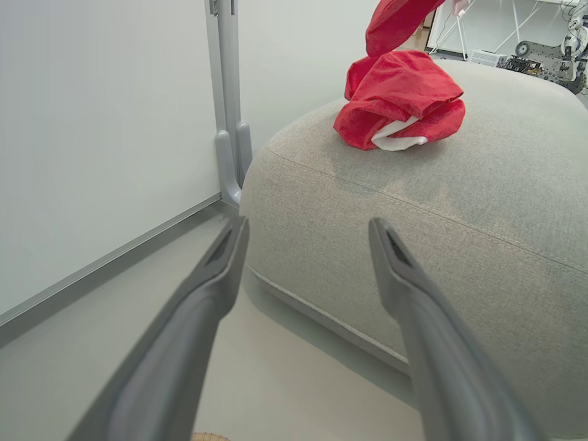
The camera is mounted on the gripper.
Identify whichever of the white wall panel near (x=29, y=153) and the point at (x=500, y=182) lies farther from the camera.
The white wall panel near (x=29, y=153)

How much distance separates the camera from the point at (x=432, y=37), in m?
3.458 m

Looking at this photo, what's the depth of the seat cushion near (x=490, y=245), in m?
0.301 m

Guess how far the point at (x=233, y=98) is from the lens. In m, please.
0.672 m

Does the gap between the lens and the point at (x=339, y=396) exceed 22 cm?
Yes

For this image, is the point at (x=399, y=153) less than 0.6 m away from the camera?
Yes

